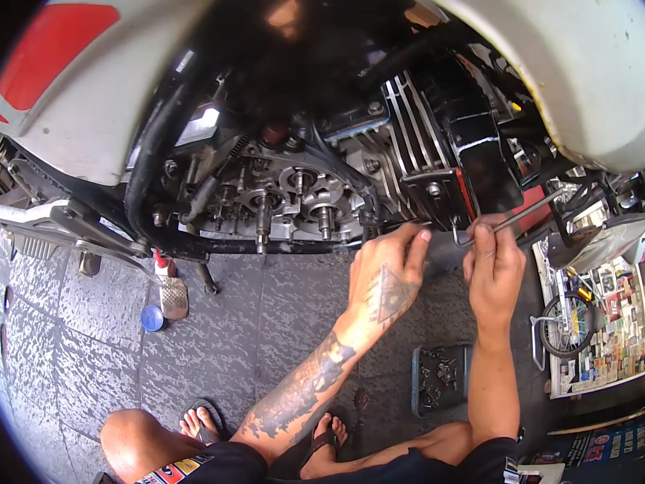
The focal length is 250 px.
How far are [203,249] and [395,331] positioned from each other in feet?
2.194

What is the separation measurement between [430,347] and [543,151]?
2.473 feet

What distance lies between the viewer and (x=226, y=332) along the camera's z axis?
55.6 cm

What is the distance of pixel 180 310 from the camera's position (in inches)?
11.11

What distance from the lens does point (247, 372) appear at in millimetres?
535

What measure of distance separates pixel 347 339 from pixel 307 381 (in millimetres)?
67

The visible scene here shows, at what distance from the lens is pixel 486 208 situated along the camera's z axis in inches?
8.65

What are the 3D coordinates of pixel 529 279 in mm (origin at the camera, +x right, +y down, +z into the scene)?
(1642, 310, 1453)

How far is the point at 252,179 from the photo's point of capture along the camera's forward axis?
25.6 cm

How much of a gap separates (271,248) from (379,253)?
0.186 metres

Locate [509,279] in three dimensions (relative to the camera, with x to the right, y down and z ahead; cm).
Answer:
(17.6, 3.6, 18.4)

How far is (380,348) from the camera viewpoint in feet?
2.336

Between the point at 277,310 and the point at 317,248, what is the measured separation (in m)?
0.316

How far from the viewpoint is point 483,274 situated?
20.3 centimetres

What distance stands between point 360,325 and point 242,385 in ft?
1.530

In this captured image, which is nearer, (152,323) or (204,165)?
(204,165)

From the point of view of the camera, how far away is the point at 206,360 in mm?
507

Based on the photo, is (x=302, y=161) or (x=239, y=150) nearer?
(x=239, y=150)

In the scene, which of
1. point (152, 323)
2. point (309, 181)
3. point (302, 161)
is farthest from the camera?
point (152, 323)

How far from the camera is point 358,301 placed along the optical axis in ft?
0.788

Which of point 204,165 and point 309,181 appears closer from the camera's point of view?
point 204,165

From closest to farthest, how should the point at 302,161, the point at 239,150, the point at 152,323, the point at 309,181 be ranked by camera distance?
the point at 239,150
the point at 302,161
the point at 309,181
the point at 152,323

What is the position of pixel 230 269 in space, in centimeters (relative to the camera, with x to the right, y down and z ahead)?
(-24.2, 7.2, 61.9)
